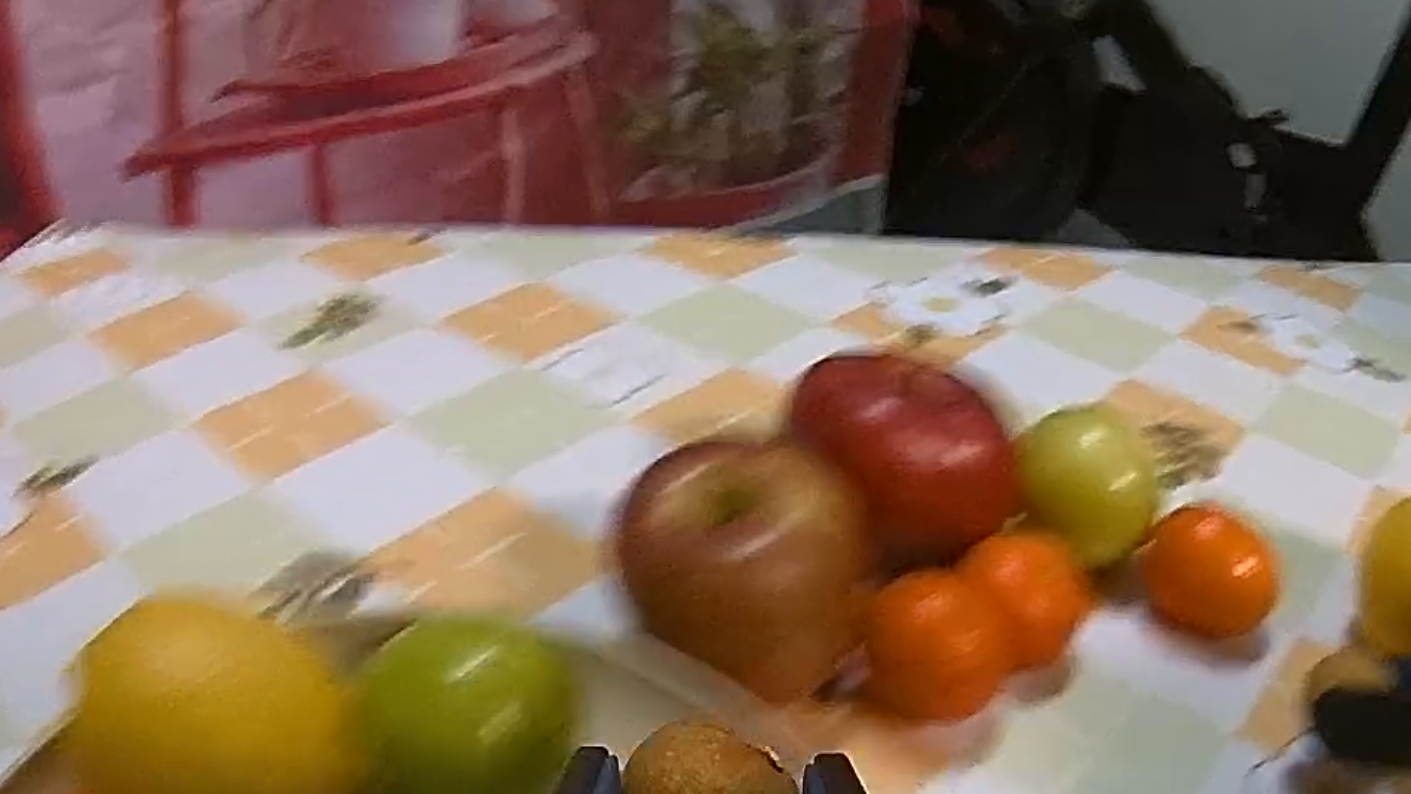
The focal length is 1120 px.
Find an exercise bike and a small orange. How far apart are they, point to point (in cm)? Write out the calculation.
Exercise bike: pixel (1009, 138), depth ≈ 143.7 cm
Small orange: pixel (1034, 579), depth ≈ 29.1 cm
Gap in the image plane ≈ 63.3 cm
Depth gap = 143.7 - 29.1 = 114.6 cm
Straight-line distance = sqrt(gap in the image plane^2 + depth gap^2) = sqrt(63.3^2 + 114.6^2) = 130.9 cm
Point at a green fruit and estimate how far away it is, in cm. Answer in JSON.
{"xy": [1092, 480], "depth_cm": 31.5}
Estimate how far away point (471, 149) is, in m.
0.997
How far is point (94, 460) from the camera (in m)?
0.368
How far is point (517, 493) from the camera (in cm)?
36.2
